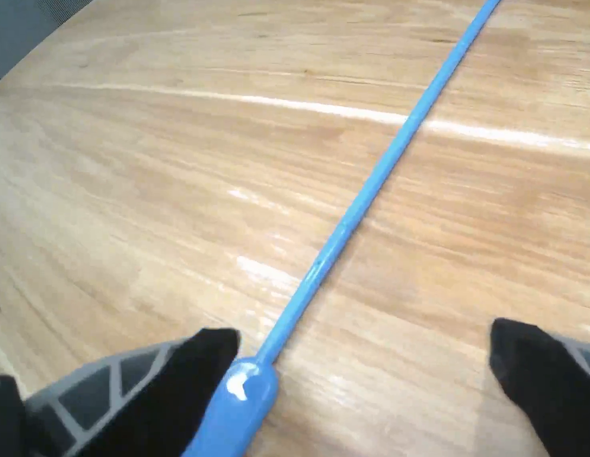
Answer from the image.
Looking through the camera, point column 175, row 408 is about 8.7 cm away.
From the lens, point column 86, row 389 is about 7.6 cm away.
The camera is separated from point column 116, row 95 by 33.8 cm.
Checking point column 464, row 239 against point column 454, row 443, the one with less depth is point column 454, row 443.
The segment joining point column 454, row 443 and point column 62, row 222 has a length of 24.7 cm.
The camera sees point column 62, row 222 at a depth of 24.6 cm.
